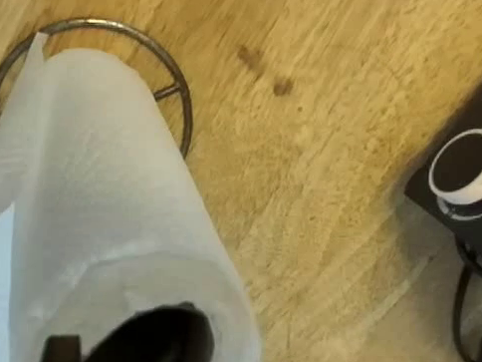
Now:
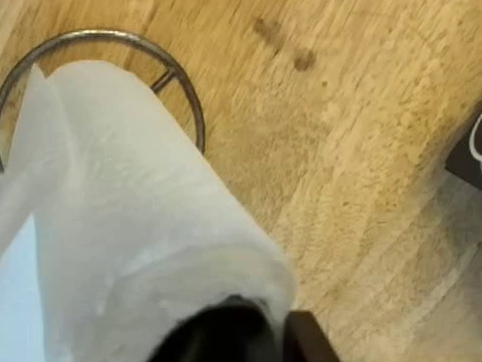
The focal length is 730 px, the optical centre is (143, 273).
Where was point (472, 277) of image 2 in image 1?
[422, 287]
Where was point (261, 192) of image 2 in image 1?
[235, 205]
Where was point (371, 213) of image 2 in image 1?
[335, 228]
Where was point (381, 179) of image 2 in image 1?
[346, 197]
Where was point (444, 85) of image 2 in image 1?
[408, 115]
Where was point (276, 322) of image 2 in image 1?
on the gripper
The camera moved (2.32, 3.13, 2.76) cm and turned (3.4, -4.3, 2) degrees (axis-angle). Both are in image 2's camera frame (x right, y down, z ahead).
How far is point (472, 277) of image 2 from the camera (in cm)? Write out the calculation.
Same point in image 1: (422, 287)
Lens distortion: small
With the camera's turn undone = (422, 287) rotated by (-3.4, 4.3, -2) degrees = (489, 321)
Disparity in y = 321 - 277 = 44 px
Pixels from centre = 321 - 273 = 48 px
Depth = (focal length * move down - pixels from centre * move ahead) / disparity = (730 * 3.13 - 48 * 2.76) / 44 = (2284.9 - 132.48) / 44 = 2152.42 / 44 = 48.9 cm
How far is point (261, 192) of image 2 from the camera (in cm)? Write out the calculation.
Same point in image 1: (235, 205)
Lens distortion: small
With the camera's turn undone = (235, 205) rotated by (-3.4, 4.3, -2) degrees = (289, 244)
Disparity in y = 244 - 192 = 52 px
Pixels from centre = 244 - 273 = -29 px
Depth = (focal length * move down - pixels from centre * move ahead) / disparity = (730 * 3.13 - (-29) * 2.76) / 52 = (2284.9 - (-80.04)) / 52 = 2364.94 / 52 = 45.5 cm
